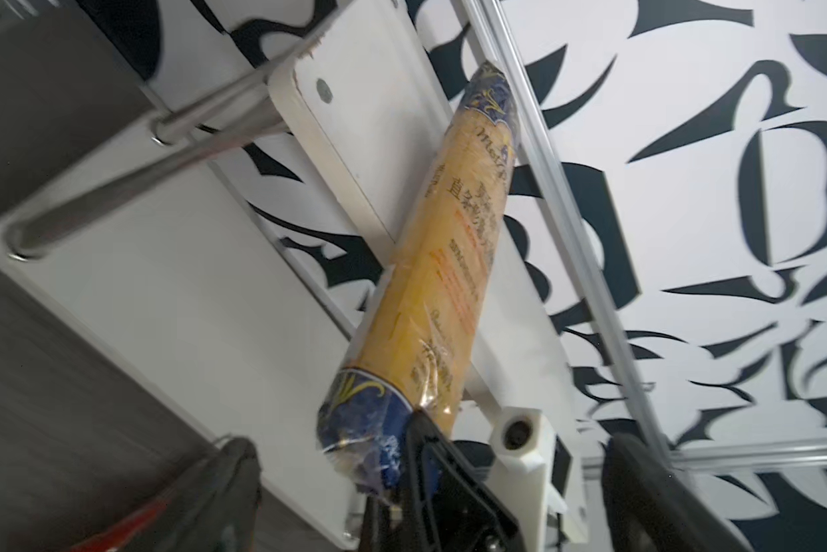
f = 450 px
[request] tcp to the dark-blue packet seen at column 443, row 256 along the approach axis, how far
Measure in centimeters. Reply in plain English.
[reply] Roughly 14.0 cm ahead of the tips.
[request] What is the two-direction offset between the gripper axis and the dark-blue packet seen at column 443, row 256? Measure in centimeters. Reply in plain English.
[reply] Go 1.1 cm to the right and 3.9 cm down.
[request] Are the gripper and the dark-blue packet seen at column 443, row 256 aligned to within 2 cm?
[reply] No
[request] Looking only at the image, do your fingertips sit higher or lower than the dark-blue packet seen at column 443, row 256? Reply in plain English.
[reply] The fingertips are lower in the image.
